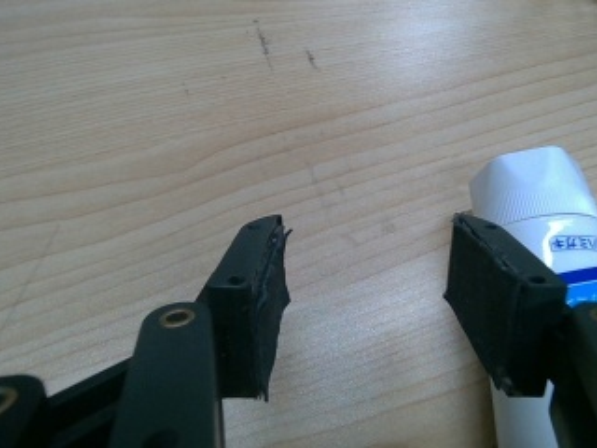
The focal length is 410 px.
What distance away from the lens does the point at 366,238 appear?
154 mm

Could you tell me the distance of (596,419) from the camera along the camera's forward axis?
0.06 meters

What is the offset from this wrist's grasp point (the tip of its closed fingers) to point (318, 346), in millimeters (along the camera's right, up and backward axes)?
(-11, -33, -23)

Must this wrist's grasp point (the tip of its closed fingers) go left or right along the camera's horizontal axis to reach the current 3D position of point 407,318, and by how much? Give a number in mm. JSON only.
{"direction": "right", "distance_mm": 20}

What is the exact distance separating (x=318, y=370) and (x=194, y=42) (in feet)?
0.57

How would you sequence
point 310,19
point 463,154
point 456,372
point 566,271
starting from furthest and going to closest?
point 310,19 → point 463,154 → point 456,372 → point 566,271

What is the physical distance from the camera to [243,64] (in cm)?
20.3

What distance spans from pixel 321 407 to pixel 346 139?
0.11 metres

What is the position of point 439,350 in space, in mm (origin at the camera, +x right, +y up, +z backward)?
(48, -42, -133)

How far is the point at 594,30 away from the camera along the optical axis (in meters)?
0.21

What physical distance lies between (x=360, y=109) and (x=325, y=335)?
0.349 ft

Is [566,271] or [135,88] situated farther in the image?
[135,88]

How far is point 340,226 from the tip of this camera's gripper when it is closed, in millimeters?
45

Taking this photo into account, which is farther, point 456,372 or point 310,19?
point 310,19

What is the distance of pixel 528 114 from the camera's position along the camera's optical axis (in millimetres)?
185

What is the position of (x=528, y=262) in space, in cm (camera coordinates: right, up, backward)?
(4.3, -0.7, -7.3)

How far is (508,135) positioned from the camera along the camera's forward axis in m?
0.18

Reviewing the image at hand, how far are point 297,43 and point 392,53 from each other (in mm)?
50

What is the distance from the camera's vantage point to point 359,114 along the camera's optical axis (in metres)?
0.19

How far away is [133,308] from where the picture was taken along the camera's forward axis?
0.14 meters

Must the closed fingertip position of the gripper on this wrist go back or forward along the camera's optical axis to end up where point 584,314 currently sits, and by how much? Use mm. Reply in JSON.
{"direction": "back", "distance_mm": 50}

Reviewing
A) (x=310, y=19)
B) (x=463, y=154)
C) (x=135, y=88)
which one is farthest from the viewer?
(x=310, y=19)

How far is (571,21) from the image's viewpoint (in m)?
0.22

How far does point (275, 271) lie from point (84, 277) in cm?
9.2

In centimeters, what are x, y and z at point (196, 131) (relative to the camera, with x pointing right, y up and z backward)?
(-4.4, 4.1, -18.2)

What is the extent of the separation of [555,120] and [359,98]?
9.4cm
